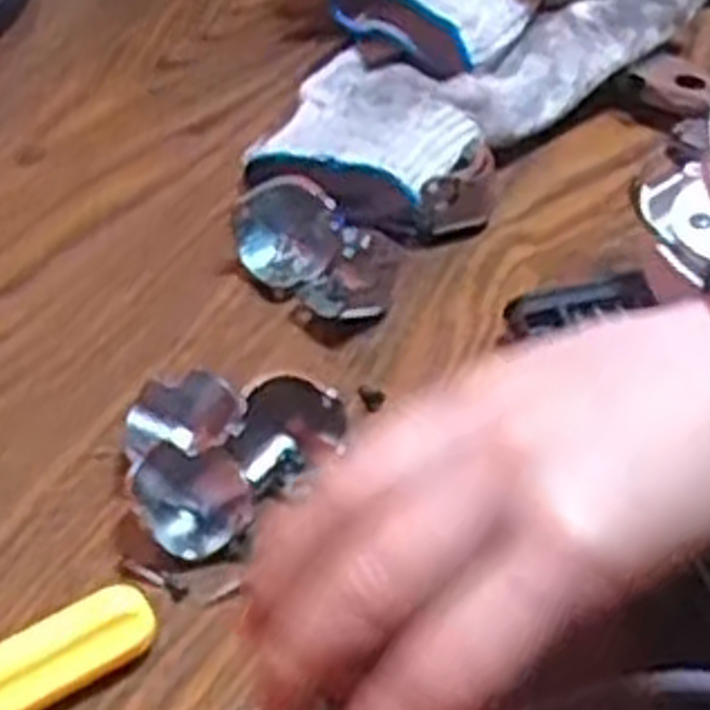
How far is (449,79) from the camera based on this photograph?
54.2 cm

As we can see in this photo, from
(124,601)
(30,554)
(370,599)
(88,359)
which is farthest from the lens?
(88,359)

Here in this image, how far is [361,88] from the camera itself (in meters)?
0.56

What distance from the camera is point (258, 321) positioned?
0.49m

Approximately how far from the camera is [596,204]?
1.698 ft

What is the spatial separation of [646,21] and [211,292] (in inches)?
7.99

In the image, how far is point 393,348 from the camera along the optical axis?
0.47m

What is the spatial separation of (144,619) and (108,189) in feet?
0.71

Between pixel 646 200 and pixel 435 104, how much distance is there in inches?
3.92

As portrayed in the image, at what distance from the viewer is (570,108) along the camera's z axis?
54.2 cm

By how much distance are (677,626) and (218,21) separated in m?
0.37

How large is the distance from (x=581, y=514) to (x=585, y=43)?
31.2 centimetres

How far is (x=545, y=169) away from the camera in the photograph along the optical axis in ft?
1.76

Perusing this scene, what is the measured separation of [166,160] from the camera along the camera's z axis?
56.0 cm

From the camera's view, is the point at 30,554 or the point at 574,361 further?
the point at 30,554

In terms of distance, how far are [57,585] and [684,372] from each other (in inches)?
7.87

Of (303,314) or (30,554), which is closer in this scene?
(30,554)

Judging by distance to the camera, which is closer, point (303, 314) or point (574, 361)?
point (574, 361)

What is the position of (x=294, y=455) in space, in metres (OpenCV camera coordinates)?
(-0.018, 0.031, 0.435)

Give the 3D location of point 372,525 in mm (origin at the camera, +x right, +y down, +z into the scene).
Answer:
(4, 35, 292)

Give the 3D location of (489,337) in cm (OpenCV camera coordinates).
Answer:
(4.5, -0.6, 46.8)

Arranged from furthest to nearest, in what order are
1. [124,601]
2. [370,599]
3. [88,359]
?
1. [88,359]
2. [124,601]
3. [370,599]

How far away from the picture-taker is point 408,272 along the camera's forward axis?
0.50 meters
